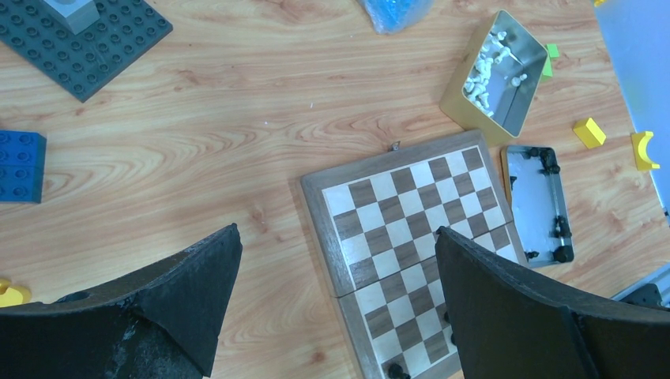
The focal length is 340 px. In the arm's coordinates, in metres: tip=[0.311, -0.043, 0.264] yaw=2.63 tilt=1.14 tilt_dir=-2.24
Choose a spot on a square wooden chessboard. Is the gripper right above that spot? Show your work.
Square wooden chessboard: at (382, 199)
Where the gripper would land: (262, 254)
Gap right in the picture ≈ 0.139 m
Gap up in the picture ≈ 0.070 m
Picture right, in the arm's axes = (cos(yaw), sin(yaw)) = (cos(2.63), sin(2.63)) = (-0.872, 0.490)
Picture up, in the arm's axes = (-sin(yaw), cos(yaw)) = (-0.490, -0.872)
Move = gap right * picture right + gap up * picture up = 0.139 * (-0.872, 0.490) + 0.070 * (-0.490, -0.872) = (-0.156, 0.007) m
New position = tip + move = (0.311, -0.043) + (-0.156, 0.007) = (0.155, -0.036) m
Length of the move = sqrt((-0.156)^2 + 0.007^2) = 0.156 m
Lined up (within 0.02 m)? 0.156 >= 0.02, so no
